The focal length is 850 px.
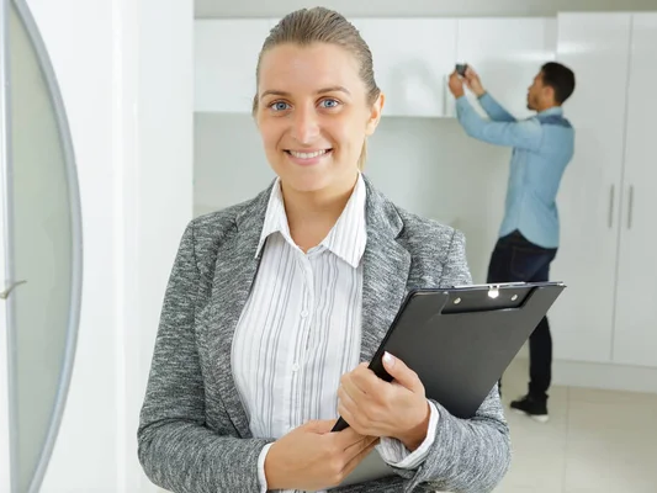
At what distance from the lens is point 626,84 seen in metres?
4.31

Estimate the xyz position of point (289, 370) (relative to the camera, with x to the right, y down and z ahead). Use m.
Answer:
(-0.05, 0.17, 1.15)

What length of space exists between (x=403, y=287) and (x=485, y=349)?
0.14m

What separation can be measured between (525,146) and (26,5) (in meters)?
2.58

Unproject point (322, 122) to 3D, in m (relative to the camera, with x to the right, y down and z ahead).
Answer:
(-0.01, -0.16, 1.12)

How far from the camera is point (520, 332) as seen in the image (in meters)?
1.09

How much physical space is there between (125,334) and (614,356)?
3011 millimetres

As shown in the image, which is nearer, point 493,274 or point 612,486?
point 612,486

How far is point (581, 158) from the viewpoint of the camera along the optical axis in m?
4.41

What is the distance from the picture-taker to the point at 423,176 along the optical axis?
5114 millimetres

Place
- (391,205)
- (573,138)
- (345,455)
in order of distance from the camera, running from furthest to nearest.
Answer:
(573,138) → (391,205) → (345,455)

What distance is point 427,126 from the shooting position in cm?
507

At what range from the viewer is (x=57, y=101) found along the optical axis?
7.18 feet

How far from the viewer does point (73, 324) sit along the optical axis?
230 centimetres

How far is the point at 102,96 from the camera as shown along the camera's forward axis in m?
2.32

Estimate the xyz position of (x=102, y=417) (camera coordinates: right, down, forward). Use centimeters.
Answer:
(-65, 49, 244)

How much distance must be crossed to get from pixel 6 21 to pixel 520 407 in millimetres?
3068

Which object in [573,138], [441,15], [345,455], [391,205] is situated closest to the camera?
[345,455]

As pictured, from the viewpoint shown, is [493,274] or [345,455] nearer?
[345,455]

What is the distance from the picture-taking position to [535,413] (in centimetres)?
413

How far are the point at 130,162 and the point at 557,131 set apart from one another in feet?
7.51

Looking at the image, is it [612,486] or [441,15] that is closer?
[612,486]

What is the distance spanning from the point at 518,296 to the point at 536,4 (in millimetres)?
4143
